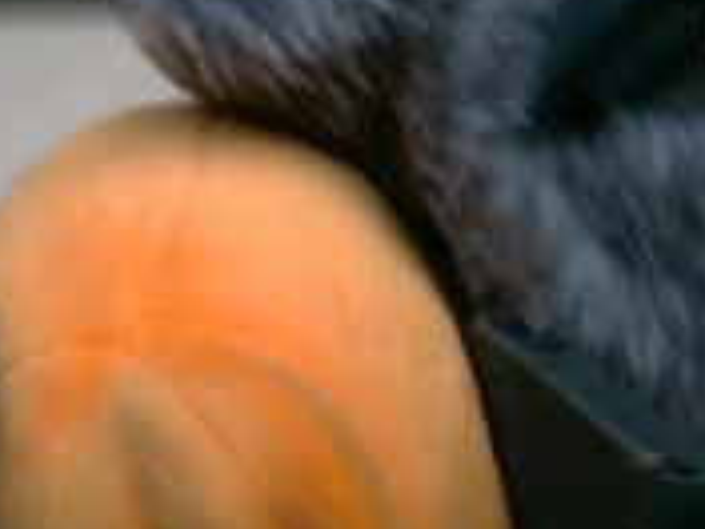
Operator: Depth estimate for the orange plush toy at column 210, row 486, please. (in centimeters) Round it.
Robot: 7
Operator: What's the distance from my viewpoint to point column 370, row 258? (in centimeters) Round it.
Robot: 9
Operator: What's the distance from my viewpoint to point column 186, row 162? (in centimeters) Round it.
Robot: 9
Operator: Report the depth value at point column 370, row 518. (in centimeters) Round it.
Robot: 8
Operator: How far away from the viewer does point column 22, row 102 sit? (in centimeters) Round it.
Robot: 38
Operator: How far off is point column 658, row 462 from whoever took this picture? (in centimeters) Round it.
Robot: 7
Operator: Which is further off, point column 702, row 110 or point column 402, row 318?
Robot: point column 702, row 110
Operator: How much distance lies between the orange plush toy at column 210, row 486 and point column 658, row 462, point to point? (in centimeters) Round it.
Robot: 4
